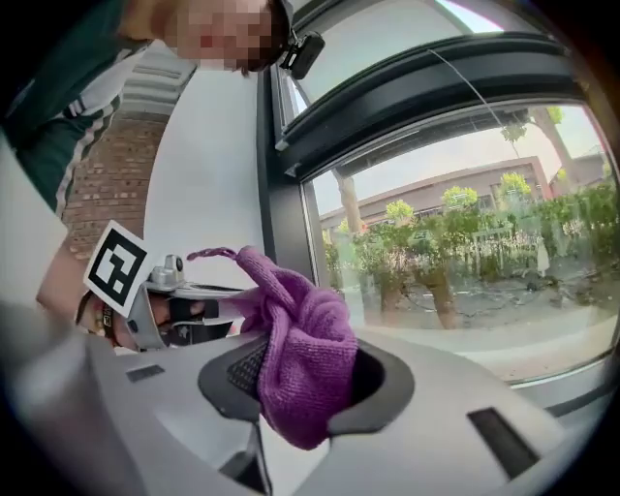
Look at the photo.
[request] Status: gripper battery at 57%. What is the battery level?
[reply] 57%
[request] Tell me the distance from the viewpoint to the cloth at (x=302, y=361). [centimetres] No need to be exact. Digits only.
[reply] 7
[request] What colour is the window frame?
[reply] Dark grey or black
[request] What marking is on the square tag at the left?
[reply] It has a black and white blocky marker pattern.
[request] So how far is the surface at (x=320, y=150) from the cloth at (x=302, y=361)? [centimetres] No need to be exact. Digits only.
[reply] 37
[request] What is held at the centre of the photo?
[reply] It is a bunched-up cloth with a hanging loop.
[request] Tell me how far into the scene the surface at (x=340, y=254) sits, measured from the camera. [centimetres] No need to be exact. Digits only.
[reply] 38
